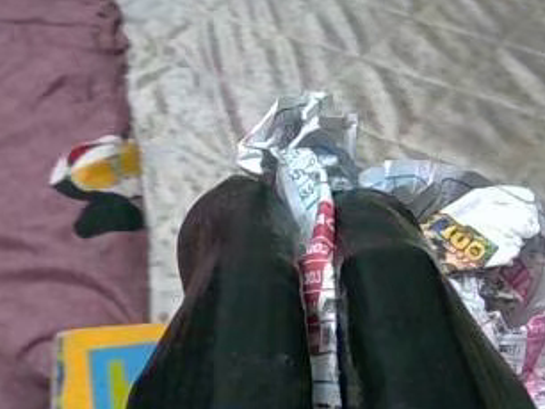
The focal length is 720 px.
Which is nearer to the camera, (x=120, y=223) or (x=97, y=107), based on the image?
(x=120, y=223)

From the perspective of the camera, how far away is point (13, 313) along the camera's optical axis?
1.496 ft

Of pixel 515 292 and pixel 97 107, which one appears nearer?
pixel 515 292

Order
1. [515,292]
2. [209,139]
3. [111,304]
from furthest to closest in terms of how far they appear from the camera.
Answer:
[209,139]
[111,304]
[515,292]

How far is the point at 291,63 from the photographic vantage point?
0.690 m

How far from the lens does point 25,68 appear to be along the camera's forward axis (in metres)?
0.667

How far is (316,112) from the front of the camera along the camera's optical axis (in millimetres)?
103

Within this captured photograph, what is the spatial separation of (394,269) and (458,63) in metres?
0.647

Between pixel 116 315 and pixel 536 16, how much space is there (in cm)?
52.7

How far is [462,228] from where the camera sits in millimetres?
105

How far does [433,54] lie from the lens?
0.692m

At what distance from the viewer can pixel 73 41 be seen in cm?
70.1

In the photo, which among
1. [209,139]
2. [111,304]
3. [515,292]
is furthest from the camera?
[209,139]

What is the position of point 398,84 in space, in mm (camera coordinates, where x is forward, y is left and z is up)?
(659, -114, 109)

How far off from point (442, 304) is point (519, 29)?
716 millimetres

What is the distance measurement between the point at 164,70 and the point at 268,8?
5.79 inches

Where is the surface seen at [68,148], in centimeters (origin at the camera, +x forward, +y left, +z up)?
(58.1, 16.6, 4.5)

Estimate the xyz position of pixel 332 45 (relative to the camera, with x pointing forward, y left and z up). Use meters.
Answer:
(0.710, -0.058, 0.157)

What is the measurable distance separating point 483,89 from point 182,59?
28.5 cm

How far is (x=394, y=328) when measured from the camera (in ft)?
0.207

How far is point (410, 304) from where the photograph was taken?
0.211 ft

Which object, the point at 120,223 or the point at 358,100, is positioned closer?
the point at 120,223

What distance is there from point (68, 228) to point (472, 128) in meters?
0.338
